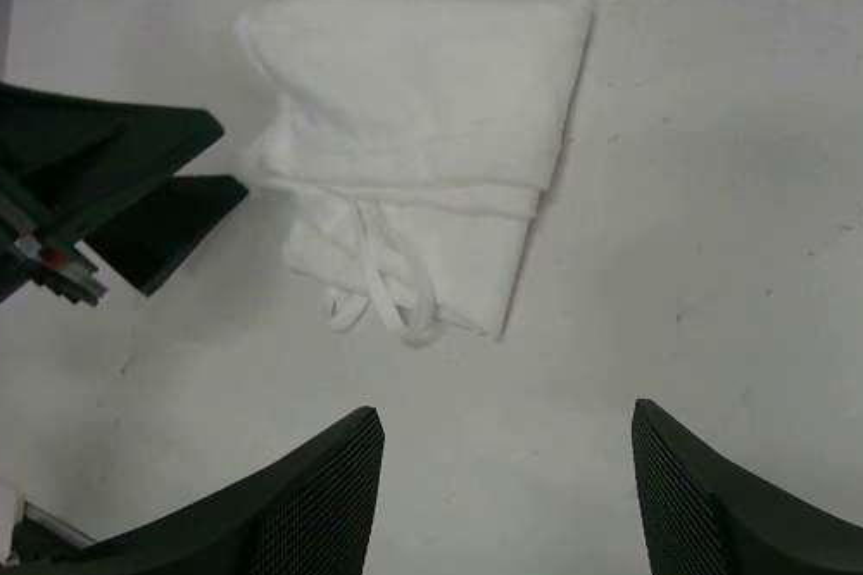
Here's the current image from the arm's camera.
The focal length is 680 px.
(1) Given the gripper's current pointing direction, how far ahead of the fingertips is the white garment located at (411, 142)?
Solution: 6.0 inches
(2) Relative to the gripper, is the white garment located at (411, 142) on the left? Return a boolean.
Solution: True
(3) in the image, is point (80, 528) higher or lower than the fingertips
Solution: Lower
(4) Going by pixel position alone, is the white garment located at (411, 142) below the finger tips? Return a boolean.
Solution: False
